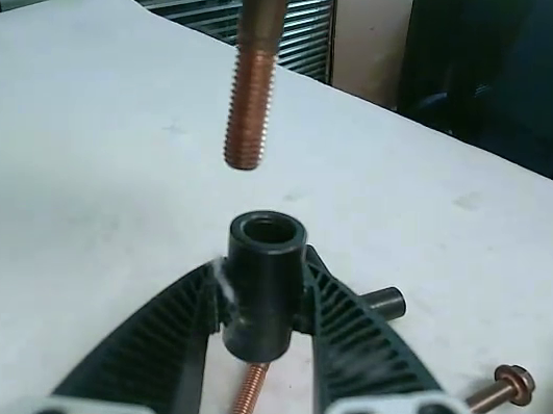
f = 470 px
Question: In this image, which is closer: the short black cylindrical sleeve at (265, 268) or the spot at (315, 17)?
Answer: The short black cylindrical sleeve at (265, 268) is in front.

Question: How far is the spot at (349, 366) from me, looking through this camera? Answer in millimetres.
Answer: Looks like 91 millimetres.

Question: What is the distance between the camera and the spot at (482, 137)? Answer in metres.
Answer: About 0.511 metres from the camera.

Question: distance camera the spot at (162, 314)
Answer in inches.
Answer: Its depth is about 4.1 inches.

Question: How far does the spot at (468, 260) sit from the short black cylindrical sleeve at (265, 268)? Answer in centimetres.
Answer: approx 24.5 centimetres

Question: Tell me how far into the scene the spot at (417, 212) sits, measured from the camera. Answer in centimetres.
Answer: I'd estimate 35.3 centimetres.

